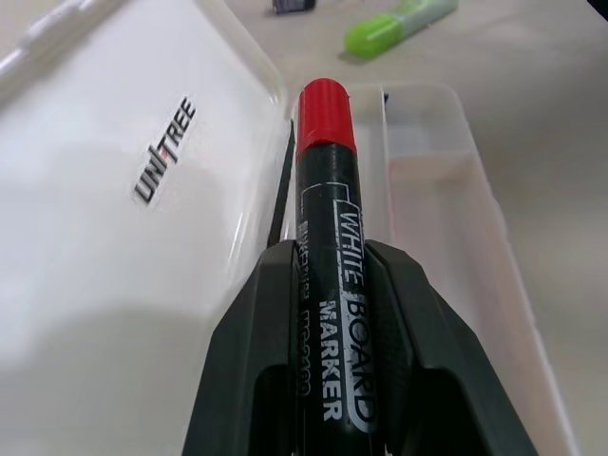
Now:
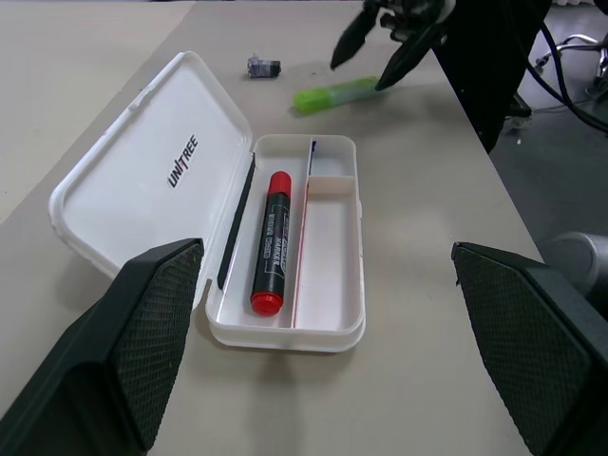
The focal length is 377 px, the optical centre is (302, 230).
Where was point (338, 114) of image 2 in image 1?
[413, 52]
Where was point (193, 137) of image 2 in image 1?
[186, 101]
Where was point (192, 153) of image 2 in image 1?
[185, 131]
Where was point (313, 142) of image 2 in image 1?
[385, 96]
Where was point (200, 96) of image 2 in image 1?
[197, 29]
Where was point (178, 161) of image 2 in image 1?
[156, 148]
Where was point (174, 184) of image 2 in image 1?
[148, 198]
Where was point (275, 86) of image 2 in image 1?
[315, 23]
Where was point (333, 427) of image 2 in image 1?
out of view
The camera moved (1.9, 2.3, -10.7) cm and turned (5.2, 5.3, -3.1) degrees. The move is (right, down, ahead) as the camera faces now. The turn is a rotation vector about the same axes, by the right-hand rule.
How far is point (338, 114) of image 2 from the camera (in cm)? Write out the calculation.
Match in image 1: (413, 52)
Lens distortion: small
Corrected for the turn = (413, 52) rotated by (-5.2, -5.3, 3.1) degrees = (381, 101)
Parallax in x = 381 - 338 = 43 px
Pixels from centre = 381 - 302 = 79 px
Depth = (focal length × move right - pixels from centre × move ahead) / parallax = (377 × 1.9 - 79 × (-10.7)) / 43 = (716.3 - (-845.3)) / 43 = 1561.6 / 43 = 36.3 cm
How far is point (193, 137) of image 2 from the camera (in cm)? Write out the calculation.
Match in image 1: (186, 101)
Lens distortion: small
Corrected for the turn = (186, 101) rotated by (-5.2, -5.3, 3.1) degrees = (157, 128)
Parallax in x = 157 - 193 = -36 px
Pixels from centre = 157 - 302 = -145 px
Depth = (focal length × move right - pixels from centre × move ahead) / parallax = (377 × 1.9 - (-145) × (-10.7)) / (-36) = (716.3 - 1551.5) / (-36) = -835.2 / (-36) = 23.2 cm
